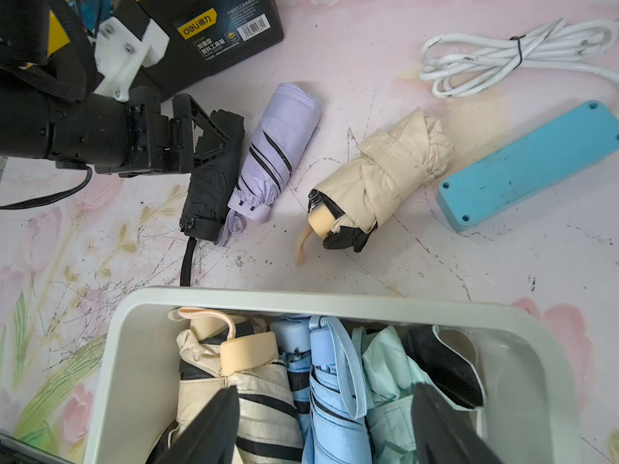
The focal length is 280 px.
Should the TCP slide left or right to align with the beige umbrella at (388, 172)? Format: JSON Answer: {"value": "right"}
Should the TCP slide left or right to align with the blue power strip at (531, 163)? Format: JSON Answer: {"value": "right"}
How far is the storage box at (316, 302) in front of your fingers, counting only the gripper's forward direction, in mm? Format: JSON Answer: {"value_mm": 76}
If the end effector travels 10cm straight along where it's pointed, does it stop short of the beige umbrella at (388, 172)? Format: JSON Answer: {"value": true}
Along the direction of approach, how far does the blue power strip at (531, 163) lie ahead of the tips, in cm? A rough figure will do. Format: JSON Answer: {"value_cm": 20}
